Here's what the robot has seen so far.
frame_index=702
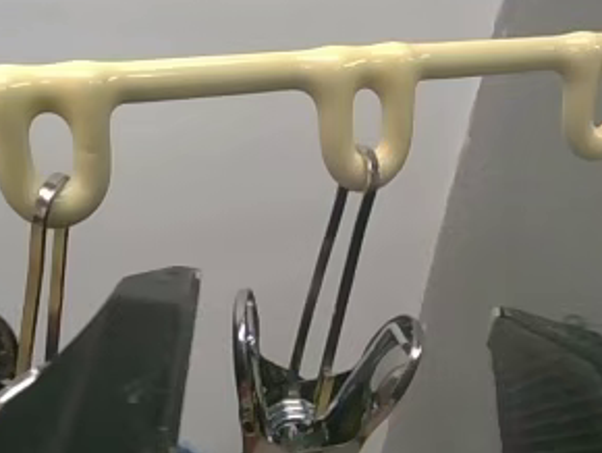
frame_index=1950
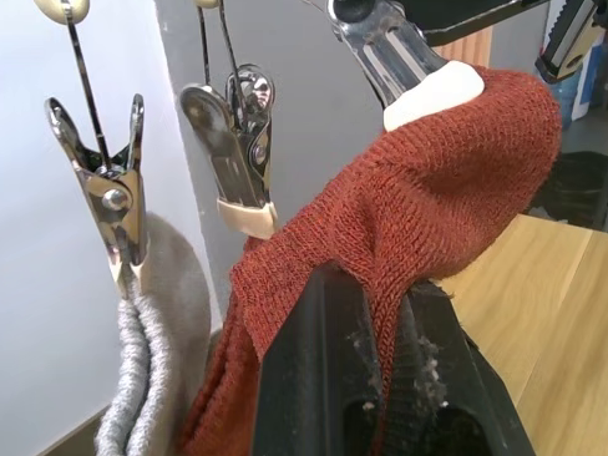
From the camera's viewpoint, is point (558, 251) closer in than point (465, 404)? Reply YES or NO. NO
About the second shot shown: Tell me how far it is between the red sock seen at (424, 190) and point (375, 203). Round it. 0.01 m
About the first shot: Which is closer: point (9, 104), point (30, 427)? point (30, 427)
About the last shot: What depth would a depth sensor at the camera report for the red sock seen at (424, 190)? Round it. 0.09 m
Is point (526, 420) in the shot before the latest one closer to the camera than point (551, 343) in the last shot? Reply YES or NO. YES
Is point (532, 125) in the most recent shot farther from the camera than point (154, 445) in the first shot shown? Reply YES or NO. YES
